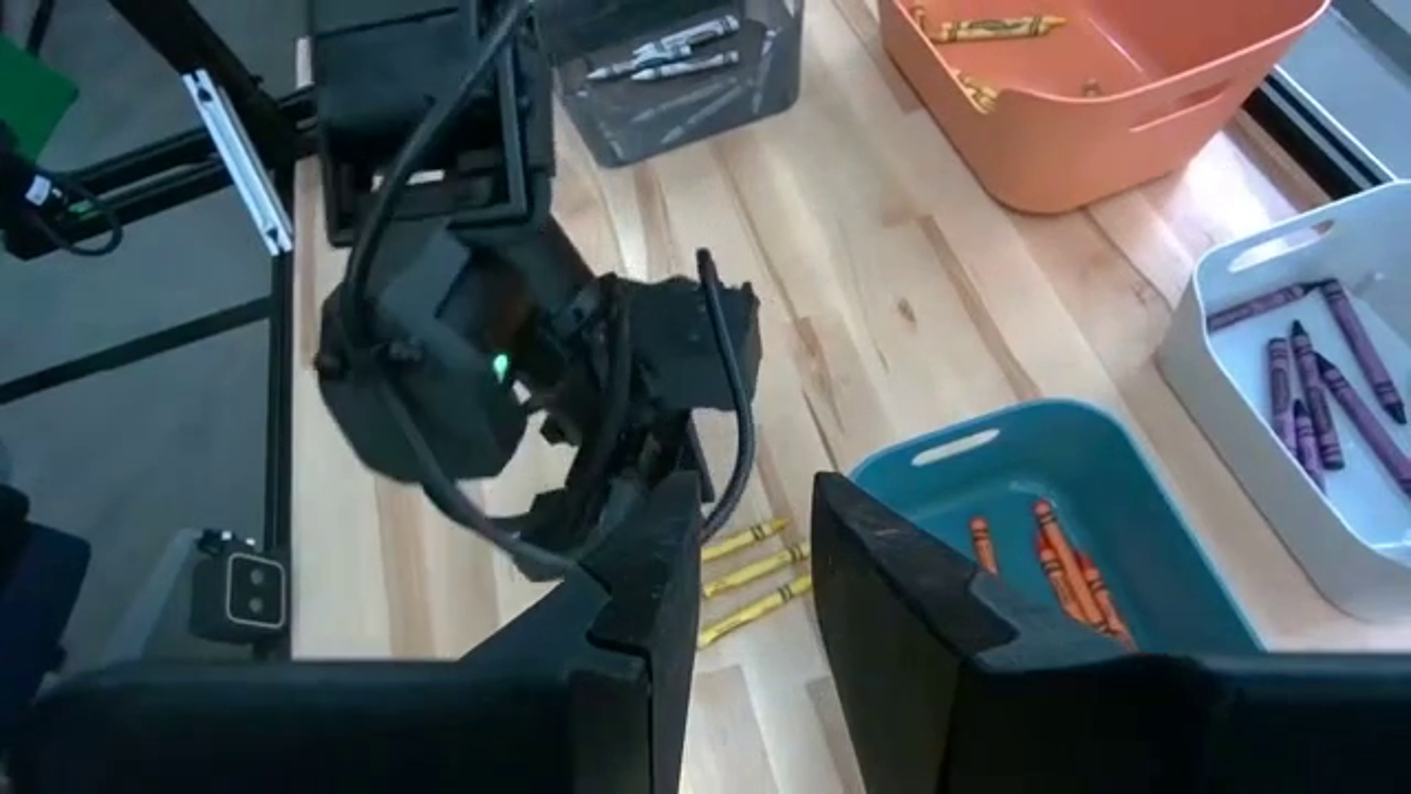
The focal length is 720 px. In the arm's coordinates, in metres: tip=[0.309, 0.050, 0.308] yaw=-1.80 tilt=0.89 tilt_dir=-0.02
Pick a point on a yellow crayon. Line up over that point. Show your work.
Yellow crayon: at (772, 605)
Going straight down, the gripper lands at: (864, 707)
Offset right in the image: about -0.046 m
Offset up in the image: about 0.054 m
Image right, in the arm's axes = (cos(yaw), sin(yaw)) = (cos(-1.80), sin(-1.80)) = (-0.227, -0.974)
Image up, in the arm's axes = (-sin(yaw), cos(yaw)) = (0.974, -0.227)
Move = offset right * image right + offset up * image up = -0.046 * (-0.227, -0.974) + 0.054 * (0.974, -0.227) = (0.063, 0.033) m
Target = tip + move = (0.309, 0.050) + (0.063, 0.033) = (0.372, 0.083) m
Length of the move = sqrt(0.063^2 + 0.033^2) = 0.071 m
Lined up to begin with (within 0.02 m)? 0.071 >= 0.02, so no
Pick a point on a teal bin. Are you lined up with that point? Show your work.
Teal bin: at (1050, 451)
Going straight down, the gripper lands at: (864, 707)
Offset right in the image: about 0.110 m
Offset up in the image: about 0.119 m
Image right, in the arm's axes = (cos(yaw), sin(yaw)) = (cos(-1.80), sin(-1.80)) = (-0.227, -0.974)
Image up, in the arm's axes = (-sin(yaw), cos(yaw)) = (0.974, -0.227)
Move = offset right * image right + offset up * image up = 0.110 * (-0.227, -0.974) + 0.119 * (0.974, -0.227) = (0.091, -0.134) m
Target = tip + move = (0.309, 0.050) + (0.091, -0.134) = (0.400, -0.084) m
Length of the move = sqrt(0.091^2 + (-0.134)^2) = 0.162 m
Lined up (within 0.02 m)? 0.162 >= 0.02, so no
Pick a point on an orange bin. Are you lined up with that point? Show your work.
Orange bin: at (1118, 120)
Going straight down, the gripper lands at: (864, 707)
Offset right in the image: about 0.173 m
Offset up in the image: about 0.287 m
Image right, in the arm's axes = (cos(yaw), sin(yaw)) = (cos(-1.80), sin(-1.80)) = (-0.227, -0.974)
Image up, in the arm's axes = (-sin(yaw), cos(yaw)) = (0.974, -0.227)
Move = offset right * image right + offset up * image up = 0.173 * (-0.227, -0.974) + 0.287 * (0.974, -0.227) = (0.240, -0.234) m
Target = tip + move = (0.309, 0.050) + (0.240, -0.234) = (0.549, -0.184) m
Length of the move = sqrt(0.240^2 + (-0.234)^2) = 0.335 m
Lined up (within 0.02 m)? 0.335 >= 0.02, so no
